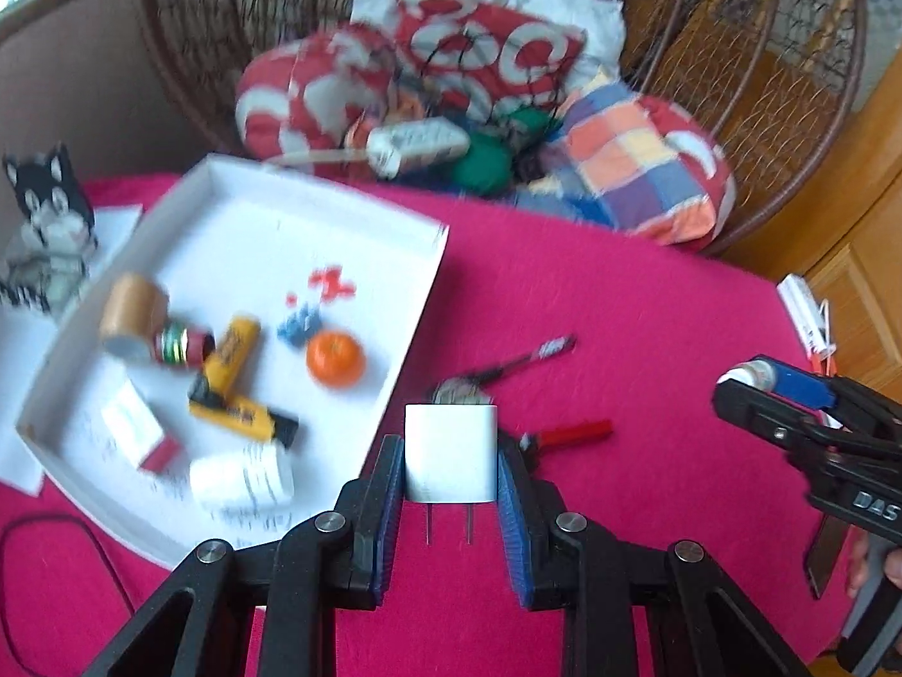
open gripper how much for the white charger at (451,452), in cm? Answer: 2.5 centimeters
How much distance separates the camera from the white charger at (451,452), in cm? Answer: 10.4 centimeters
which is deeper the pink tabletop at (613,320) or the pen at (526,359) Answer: the pink tabletop
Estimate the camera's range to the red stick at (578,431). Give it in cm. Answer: 28.5 centimeters
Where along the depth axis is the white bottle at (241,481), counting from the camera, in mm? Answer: 192 millimeters
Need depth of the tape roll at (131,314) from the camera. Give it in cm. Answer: 20.9 centimeters
